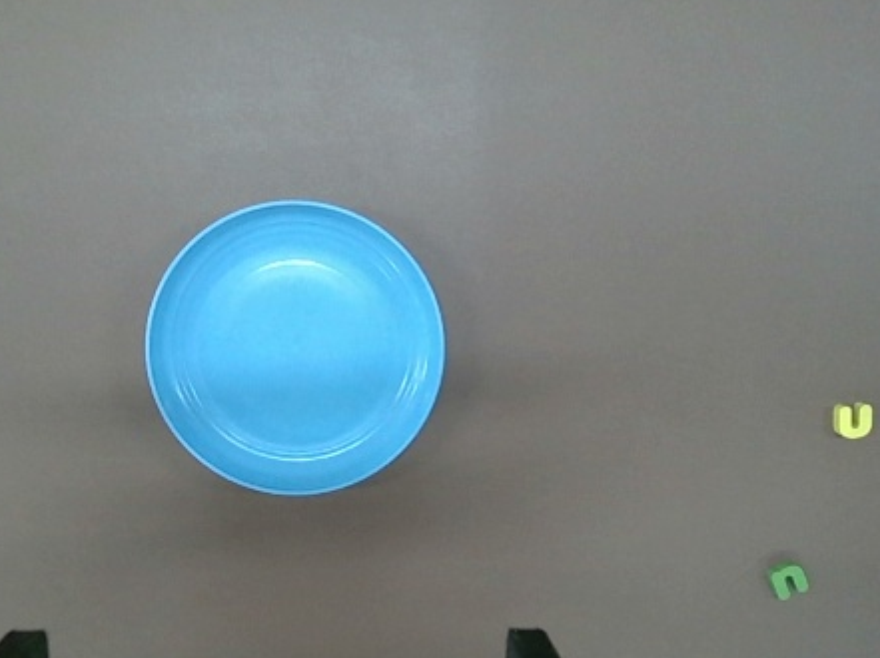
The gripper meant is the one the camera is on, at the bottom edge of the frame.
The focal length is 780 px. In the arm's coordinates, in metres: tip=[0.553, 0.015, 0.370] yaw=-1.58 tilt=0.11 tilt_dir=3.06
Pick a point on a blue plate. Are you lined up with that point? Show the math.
Blue plate: pixel (294, 329)
Going straight down, the gripper lands at: (318, 340)
Error right in the image ~ -0.016 m
Error up in the image ~ 0.007 m
Image right, in the arm's axes = (cos(yaw), sin(yaw)) = (cos(-1.58), sin(-1.58)) = (-0.009, -1.000)
Image up, in the arm's axes = (-sin(yaw), cos(yaw)) = (1.000, -0.009)
Move = error right * image right + error up * image up = -0.016 * (-0.009, -1.000) + 0.007 * (1.000, -0.009) = (0.007, 0.016) m
Target = tip + move = (0.553, 0.015) + (0.007, 0.016) = (0.560, 0.031) m
Distance to move = sqrt(0.007**2 + 0.016**2) = 0.017 m
Lined up (within 0.02 m)? 0.017 < 0.02, so yes
